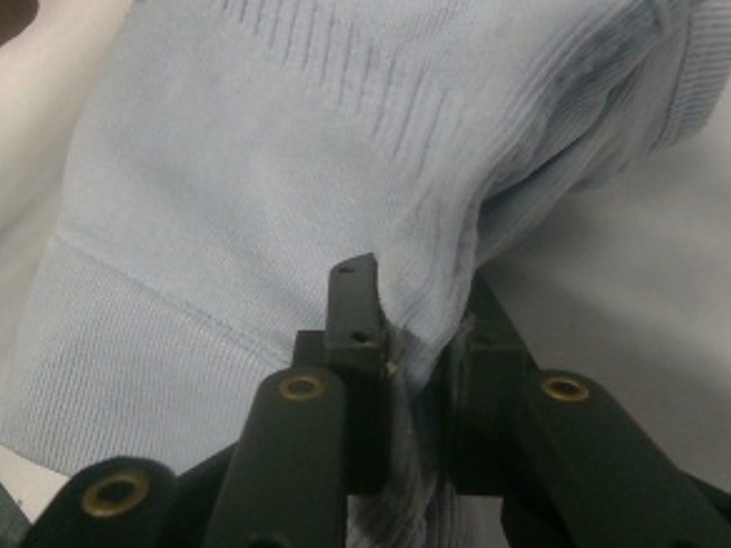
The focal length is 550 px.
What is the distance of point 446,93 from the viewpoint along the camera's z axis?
92 millimetres

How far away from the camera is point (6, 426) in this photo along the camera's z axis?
114 millimetres

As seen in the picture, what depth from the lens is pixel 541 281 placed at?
0.14 metres

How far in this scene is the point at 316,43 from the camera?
0.11 meters

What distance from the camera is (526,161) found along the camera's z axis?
86 millimetres

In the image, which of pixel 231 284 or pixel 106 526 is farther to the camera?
pixel 231 284

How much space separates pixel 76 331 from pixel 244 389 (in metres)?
0.04

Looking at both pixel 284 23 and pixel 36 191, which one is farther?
pixel 36 191

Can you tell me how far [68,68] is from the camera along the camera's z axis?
10.68 inches

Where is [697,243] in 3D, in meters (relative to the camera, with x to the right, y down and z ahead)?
(0.080, -0.007, 0.134)

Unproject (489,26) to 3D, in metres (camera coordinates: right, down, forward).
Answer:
(0.020, -0.041, 0.090)

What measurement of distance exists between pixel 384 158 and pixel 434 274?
0.087 feet

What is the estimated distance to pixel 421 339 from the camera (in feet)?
0.28

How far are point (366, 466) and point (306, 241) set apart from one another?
49 mm

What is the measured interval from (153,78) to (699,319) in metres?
0.14

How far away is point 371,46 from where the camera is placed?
0.10 meters

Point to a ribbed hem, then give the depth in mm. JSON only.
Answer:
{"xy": [118, 339], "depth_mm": 120}

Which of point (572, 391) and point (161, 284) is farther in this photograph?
point (161, 284)
